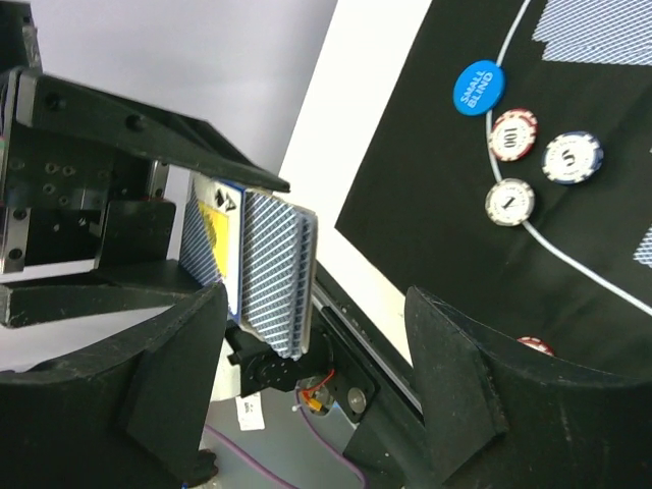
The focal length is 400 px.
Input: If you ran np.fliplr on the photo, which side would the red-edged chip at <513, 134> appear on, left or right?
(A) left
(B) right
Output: A
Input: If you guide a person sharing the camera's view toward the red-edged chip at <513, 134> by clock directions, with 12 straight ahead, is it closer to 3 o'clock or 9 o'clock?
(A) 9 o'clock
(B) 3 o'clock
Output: B
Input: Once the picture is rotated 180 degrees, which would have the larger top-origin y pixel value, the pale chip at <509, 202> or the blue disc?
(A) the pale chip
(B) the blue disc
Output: B
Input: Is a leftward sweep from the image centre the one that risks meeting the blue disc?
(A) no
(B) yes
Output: A
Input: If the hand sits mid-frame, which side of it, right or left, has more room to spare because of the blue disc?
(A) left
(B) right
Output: A
